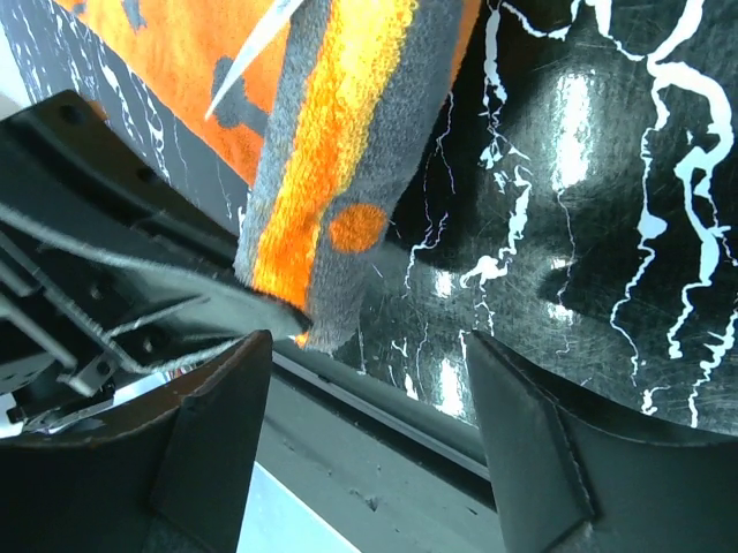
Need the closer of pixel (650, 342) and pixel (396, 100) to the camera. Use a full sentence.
Of pixel (650, 342) and pixel (396, 100), the one in front from the camera's view is pixel (396, 100).
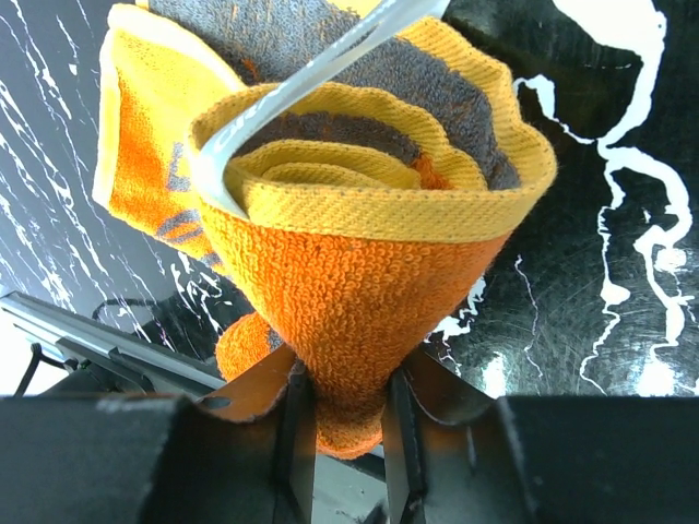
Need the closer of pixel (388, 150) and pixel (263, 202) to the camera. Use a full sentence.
Of pixel (388, 150) and pixel (263, 202), the one in front from the camera's view is pixel (263, 202).
